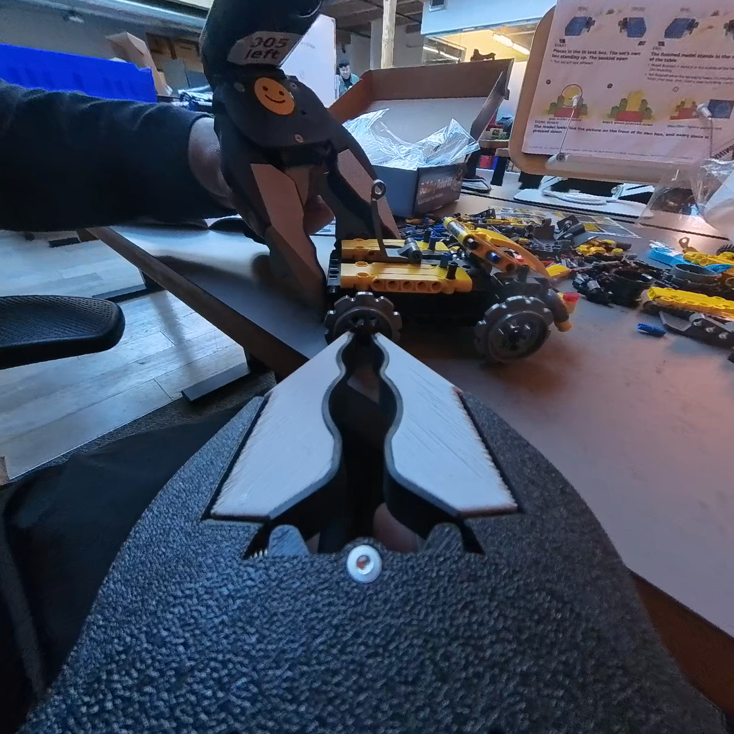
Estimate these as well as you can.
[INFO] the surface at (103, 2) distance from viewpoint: 163.7 inches.
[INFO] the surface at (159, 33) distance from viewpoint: 184.3 inches.
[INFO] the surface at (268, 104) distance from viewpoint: 7.8 inches.
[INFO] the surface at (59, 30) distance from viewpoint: 159.9 inches.
